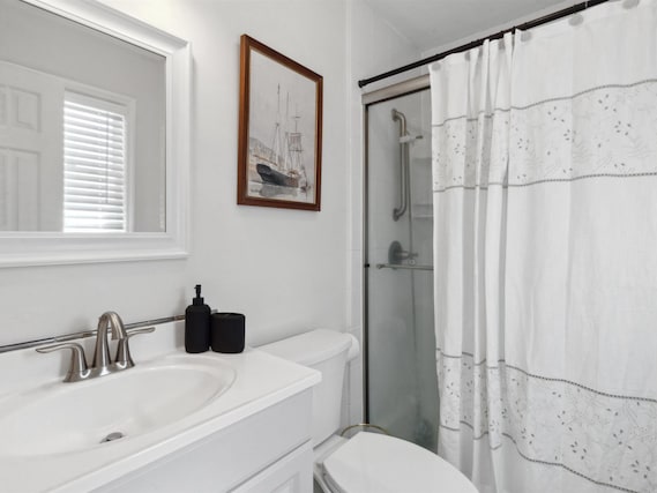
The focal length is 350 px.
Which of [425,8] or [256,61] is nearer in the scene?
[256,61]

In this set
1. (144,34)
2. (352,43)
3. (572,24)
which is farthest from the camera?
(352,43)

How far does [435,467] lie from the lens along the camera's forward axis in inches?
43.3

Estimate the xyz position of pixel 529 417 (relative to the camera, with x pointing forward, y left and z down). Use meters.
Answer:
(1.22, -0.68, 0.58)

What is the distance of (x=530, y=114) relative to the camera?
1231 mm

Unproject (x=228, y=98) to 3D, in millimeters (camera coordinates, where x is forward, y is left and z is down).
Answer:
(1174, 341, -499)

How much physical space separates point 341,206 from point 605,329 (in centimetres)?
109

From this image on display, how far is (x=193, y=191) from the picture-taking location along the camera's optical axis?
1.08 meters

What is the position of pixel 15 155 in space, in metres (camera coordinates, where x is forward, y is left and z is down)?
(0.76, 0.70, -0.20)

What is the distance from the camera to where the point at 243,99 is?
1.20 metres

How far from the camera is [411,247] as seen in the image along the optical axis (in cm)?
171

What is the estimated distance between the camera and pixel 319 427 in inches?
48.1

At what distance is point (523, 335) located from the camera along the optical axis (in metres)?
1.25

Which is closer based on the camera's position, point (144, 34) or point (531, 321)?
point (144, 34)

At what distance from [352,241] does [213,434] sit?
1.21 m

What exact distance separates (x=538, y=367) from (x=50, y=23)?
171 cm

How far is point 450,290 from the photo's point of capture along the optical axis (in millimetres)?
1388

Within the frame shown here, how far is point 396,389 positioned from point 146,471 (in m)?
1.43

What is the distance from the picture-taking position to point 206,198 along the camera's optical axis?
112 centimetres

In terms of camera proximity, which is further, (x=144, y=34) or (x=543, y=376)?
(x=543, y=376)

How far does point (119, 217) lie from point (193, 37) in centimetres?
61

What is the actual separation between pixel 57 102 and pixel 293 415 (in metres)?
0.94

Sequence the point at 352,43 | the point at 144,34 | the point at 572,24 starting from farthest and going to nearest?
1. the point at 352,43
2. the point at 572,24
3. the point at 144,34
